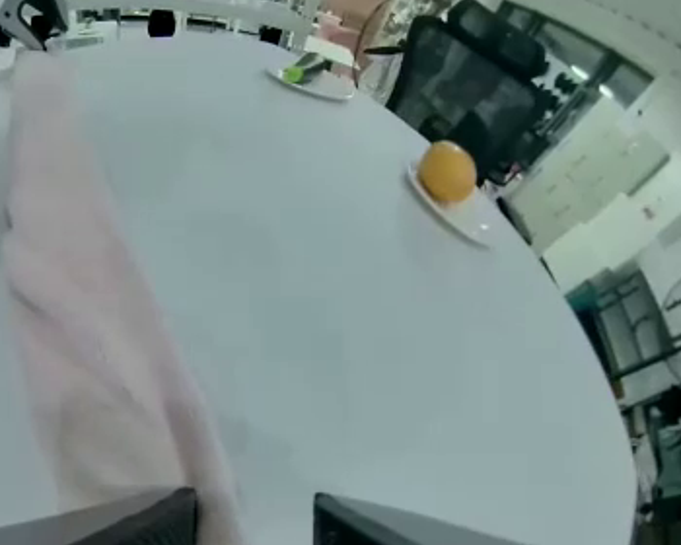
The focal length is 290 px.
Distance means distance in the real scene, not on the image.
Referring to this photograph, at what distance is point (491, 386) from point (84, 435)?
0.978ft

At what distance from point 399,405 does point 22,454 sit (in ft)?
0.74

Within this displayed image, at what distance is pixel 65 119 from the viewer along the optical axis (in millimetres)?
220

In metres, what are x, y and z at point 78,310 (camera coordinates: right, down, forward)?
(-0.142, 0.013, 0.120)

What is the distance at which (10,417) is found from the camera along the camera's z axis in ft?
0.24

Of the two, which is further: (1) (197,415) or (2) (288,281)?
(2) (288,281)

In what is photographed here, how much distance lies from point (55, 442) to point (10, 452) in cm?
2.7

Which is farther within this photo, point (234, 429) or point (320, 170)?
point (320, 170)

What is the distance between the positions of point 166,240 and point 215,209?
0.05m

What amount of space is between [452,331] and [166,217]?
24.7 cm

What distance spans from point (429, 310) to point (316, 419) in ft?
0.47

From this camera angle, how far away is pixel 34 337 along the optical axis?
0.10 metres

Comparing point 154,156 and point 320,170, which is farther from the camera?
point 320,170

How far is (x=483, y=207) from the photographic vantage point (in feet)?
1.54

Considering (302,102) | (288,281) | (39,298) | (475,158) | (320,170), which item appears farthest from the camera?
(475,158)

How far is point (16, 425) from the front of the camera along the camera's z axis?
0.240 feet

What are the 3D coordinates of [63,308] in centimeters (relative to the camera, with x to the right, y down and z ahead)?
(-15.1, 1.1, 11.6)

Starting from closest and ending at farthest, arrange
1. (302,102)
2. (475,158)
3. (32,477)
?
(32,477) → (302,102) → (475,158)

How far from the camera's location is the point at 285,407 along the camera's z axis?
0.486ft

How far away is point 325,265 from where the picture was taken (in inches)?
9.04

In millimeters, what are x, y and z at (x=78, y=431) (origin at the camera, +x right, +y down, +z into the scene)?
(-123, 71, 88)

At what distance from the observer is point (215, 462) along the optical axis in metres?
0.11

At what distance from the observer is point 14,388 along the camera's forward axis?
82 mm
